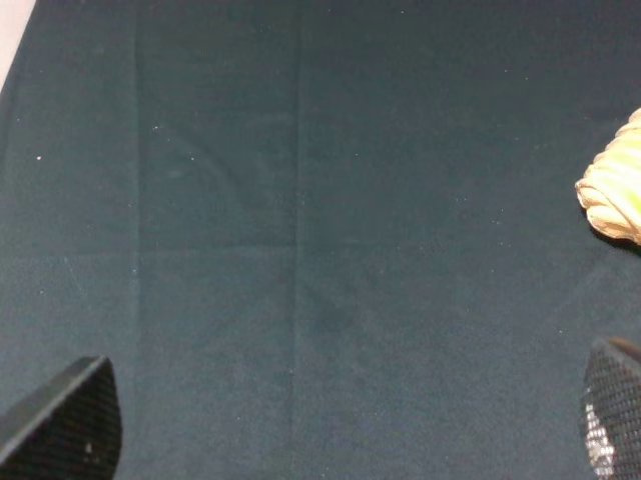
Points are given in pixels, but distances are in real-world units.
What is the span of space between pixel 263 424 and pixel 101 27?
0.36 metres

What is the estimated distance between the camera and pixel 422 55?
19.41 inches

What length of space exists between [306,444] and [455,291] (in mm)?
131

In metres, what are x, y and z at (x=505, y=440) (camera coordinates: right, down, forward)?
(0.102, 0.112, 0.337)

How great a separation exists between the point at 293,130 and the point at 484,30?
18.7cm

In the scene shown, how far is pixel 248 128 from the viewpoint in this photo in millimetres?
456

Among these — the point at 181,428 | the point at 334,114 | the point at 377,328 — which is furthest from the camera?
the point at 334,114

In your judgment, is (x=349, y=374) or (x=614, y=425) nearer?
(x=614, y=425)

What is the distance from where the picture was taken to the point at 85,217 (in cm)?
41.6

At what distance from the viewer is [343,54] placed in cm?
49.5

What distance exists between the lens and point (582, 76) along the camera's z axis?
1.567 ft

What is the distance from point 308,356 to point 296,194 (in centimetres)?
11.8

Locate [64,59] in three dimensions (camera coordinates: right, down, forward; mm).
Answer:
(-206, -144, 497)

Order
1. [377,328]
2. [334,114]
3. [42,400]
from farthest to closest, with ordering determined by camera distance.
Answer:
1. [334,114]
2. [377,328]
3. [42,400]

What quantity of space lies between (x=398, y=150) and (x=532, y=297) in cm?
14.0

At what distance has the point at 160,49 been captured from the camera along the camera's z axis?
50.1 cm

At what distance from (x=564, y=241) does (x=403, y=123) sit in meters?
0.14

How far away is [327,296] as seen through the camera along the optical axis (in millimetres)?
383

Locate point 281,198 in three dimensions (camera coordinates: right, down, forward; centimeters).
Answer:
(-2.6, -2.7, 42.2)

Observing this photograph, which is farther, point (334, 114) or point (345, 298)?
point (334, 114)

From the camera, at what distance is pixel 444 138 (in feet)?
1.47

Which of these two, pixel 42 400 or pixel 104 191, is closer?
pixel 42 400

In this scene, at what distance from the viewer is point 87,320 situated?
376mm
